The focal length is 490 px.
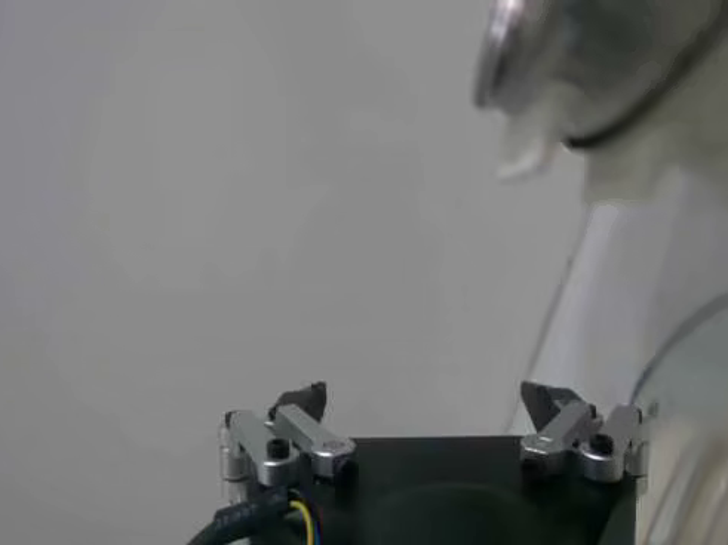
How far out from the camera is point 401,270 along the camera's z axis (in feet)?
2.04

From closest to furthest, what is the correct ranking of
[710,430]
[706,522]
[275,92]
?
[706,522]
[710,430]
[275,92]

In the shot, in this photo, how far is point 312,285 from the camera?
0.62 metres

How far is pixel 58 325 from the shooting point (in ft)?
2.06

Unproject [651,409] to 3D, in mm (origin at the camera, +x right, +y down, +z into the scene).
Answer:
(233, 111, 376)

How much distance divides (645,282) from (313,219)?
37.8 cm

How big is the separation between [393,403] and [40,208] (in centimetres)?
49.7

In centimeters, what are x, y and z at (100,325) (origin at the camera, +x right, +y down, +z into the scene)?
(-32.7, 6.6, 62.7)

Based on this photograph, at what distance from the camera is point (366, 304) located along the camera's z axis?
62.6cm

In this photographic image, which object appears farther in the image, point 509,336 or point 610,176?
point 509,336

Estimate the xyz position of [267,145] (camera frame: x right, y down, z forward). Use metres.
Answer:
(-0.116, -0.154, 0.602)

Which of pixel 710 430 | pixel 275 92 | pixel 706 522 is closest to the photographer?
pixel 706 522

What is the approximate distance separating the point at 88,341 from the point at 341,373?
0.32 metres

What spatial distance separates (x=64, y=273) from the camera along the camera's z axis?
61.9cm

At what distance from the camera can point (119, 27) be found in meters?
0.59

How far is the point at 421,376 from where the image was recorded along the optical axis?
639 mm

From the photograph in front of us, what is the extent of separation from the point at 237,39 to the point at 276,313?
332mm

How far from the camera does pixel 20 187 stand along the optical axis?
24.00 inches

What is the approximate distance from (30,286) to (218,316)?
0.23 meters

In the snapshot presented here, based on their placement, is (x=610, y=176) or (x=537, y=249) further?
(x=537, y=249)

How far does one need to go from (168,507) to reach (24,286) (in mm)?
334

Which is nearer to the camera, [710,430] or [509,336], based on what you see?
[710,430]

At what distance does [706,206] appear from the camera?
38.9 cm
